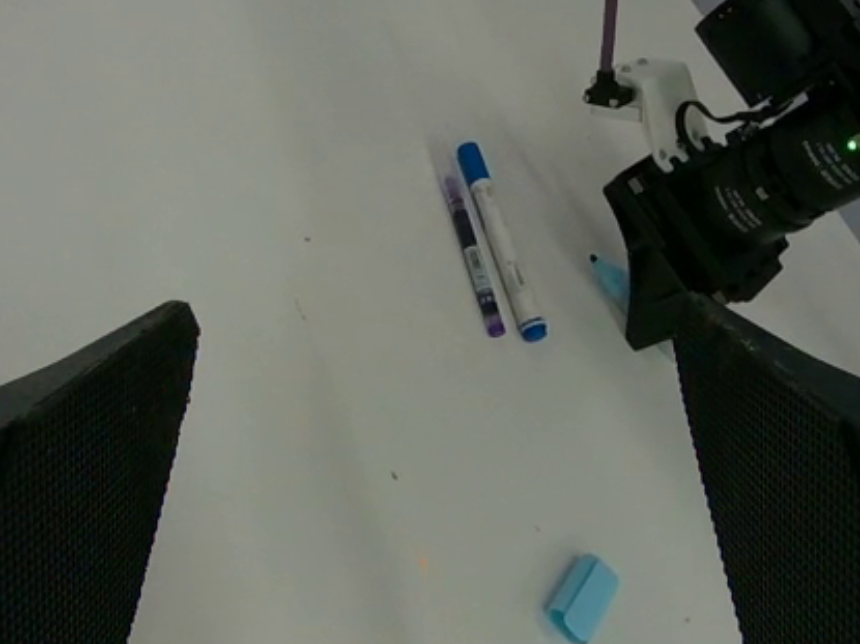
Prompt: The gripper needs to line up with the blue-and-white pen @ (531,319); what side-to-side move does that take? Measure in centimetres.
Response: 5.7cm right

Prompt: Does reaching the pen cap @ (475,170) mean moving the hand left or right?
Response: right

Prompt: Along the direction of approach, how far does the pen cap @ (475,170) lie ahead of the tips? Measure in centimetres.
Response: 28.3cm

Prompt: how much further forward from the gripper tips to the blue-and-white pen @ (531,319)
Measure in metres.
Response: 0.177m

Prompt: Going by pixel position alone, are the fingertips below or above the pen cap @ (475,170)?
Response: below

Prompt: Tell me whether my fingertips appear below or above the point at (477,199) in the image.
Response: below

